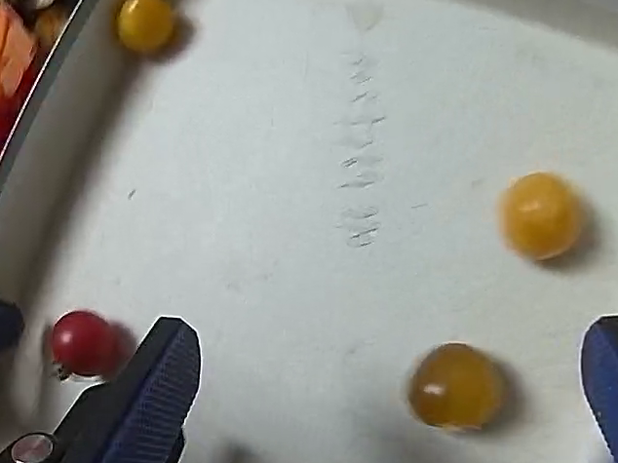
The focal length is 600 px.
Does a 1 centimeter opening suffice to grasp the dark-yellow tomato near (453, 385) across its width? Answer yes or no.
no
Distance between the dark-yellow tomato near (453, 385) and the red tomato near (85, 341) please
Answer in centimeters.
Roughly 11.8 centimeters.
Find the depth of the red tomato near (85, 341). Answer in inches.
It's roughly 6.7 inches from the lens.
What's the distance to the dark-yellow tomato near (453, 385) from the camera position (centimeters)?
Around 13.5 centimeters.
